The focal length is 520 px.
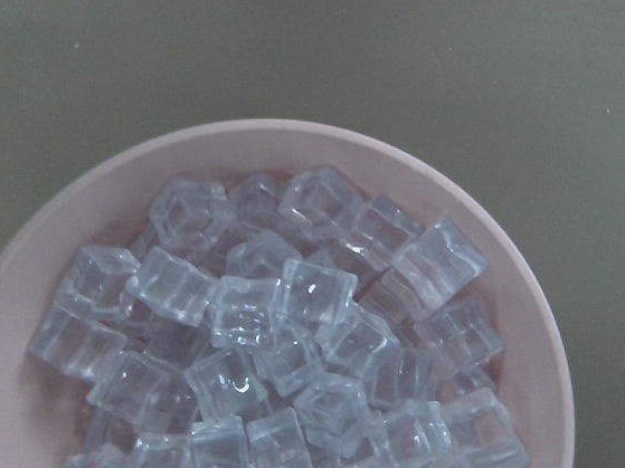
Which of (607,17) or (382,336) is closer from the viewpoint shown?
(382,336)

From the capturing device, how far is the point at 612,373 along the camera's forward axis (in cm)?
26.9

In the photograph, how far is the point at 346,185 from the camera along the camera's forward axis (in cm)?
21.0

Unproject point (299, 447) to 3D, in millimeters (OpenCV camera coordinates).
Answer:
(-5, 83, 204)

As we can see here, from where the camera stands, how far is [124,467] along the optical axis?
8.43 inches

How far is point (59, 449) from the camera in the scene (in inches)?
9.12

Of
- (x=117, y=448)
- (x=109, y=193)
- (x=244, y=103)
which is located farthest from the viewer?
(x=244, y=103)

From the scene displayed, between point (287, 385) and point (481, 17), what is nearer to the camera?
point (287, 385)

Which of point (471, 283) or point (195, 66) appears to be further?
point (195, 66)

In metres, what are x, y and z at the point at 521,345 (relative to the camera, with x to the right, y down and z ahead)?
(0.083, 0.044, 0.204)

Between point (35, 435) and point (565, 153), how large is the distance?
288 millimetres

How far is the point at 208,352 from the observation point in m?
0.212

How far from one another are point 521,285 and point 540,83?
138mm

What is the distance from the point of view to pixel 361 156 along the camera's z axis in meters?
0.199

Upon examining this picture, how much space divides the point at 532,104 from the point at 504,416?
0.166m

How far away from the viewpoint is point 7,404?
0.211 meters

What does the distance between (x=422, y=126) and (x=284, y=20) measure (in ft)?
0.306

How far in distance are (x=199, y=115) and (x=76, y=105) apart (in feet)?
0.209

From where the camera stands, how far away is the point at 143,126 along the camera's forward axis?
0.273 meters

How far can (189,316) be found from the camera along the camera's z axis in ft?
0.683

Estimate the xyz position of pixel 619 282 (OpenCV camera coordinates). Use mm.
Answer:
(164, 26, 272)

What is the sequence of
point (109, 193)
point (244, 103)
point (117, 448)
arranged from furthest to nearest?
point (244, 103) → point (117, 448) → point (109, 193)

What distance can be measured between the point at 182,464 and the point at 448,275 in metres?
0.128
